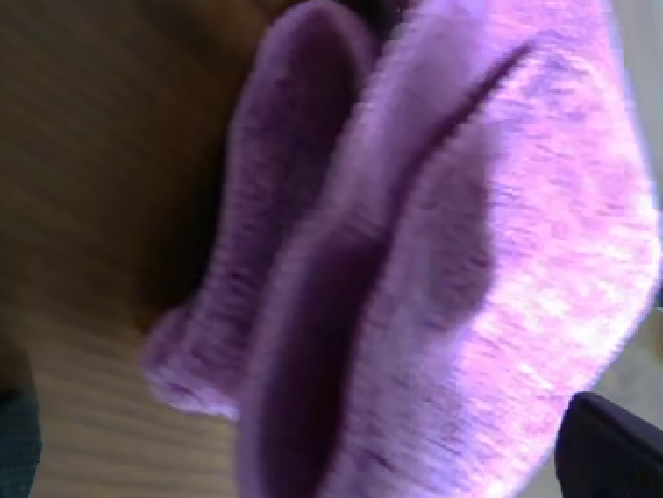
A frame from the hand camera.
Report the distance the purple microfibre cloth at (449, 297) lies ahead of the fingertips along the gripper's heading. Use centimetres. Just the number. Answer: 1.7
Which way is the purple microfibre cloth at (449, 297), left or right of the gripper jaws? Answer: right
